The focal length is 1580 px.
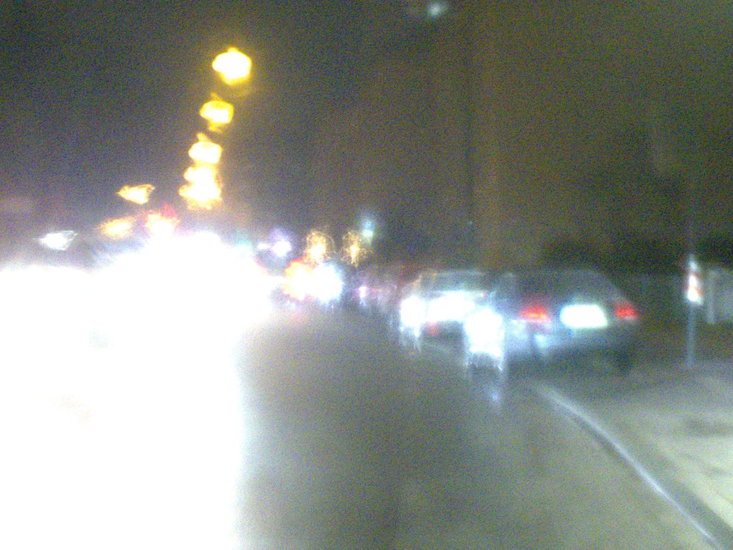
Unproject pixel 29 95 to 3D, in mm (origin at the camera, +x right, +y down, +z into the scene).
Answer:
(-10575, -5594, 49301)

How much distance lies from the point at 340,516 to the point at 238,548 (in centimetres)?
92

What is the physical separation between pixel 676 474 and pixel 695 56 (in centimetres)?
5923

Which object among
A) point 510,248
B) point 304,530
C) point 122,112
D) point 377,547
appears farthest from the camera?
point 510,248

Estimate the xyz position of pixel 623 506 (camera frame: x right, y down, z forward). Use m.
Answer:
(1.59, 1.43, 9.82)

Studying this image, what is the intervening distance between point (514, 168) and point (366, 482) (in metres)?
57.8

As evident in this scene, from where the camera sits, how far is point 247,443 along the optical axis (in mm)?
13952

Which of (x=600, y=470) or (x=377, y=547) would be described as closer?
(x=377, y=547)

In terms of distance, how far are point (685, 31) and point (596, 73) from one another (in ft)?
13.8

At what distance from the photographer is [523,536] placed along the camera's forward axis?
8.81 metres

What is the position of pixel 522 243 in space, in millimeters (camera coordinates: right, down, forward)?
(6737, -1356, 68276)

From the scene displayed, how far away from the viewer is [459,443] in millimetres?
13956

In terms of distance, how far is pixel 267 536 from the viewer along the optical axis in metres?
8.71

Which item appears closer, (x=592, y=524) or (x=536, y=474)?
(x=592, y=524)

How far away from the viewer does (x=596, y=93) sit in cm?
6834

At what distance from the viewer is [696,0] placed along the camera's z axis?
6841 centimetres

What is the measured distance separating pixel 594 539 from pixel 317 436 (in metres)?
5.48

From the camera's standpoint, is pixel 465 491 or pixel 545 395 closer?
pixel 465 491

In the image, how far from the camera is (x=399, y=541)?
8689mm

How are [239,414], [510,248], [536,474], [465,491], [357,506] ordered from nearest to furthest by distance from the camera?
1. [357,506]
2. [465,491]
3. [536,474]
4. [239,414]
5. [510,248]

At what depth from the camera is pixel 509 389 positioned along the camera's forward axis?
21.2m

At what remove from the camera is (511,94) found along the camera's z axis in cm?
6846

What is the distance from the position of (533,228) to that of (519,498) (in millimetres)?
58374
